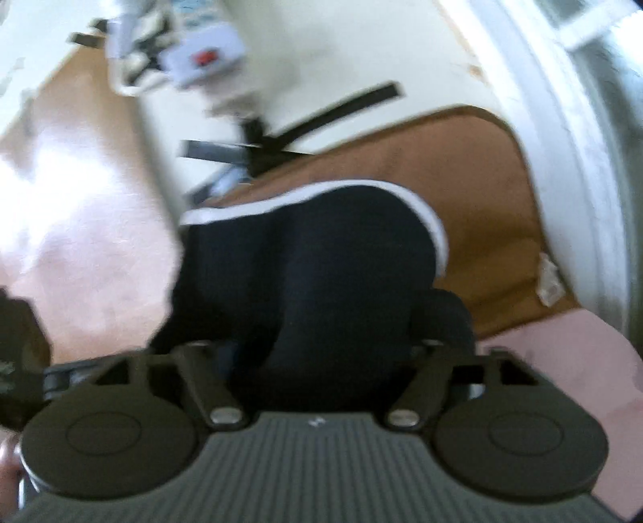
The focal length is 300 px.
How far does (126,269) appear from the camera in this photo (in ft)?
1.013

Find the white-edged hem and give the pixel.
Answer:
[436, 229]

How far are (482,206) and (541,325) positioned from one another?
130 millimetres

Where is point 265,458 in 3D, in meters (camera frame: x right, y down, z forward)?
(-0.009, 0.035, 0.044)

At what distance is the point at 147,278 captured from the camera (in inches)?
12.10

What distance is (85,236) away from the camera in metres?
0.309

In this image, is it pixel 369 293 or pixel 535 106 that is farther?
pixel 535 106

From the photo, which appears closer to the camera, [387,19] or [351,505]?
[351,505]

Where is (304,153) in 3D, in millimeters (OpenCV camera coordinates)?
(-10, -102, 280)

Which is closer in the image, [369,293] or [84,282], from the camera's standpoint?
[369,293]

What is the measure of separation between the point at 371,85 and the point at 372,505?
1.044 ft

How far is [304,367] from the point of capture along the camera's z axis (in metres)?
0.092

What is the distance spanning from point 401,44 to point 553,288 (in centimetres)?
30.7

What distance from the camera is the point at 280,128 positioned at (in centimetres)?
27.7

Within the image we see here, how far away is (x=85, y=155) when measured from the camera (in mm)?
291

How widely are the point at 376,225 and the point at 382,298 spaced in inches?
1.44

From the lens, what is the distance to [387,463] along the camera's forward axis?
0.042 metres

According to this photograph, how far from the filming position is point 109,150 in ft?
0.942
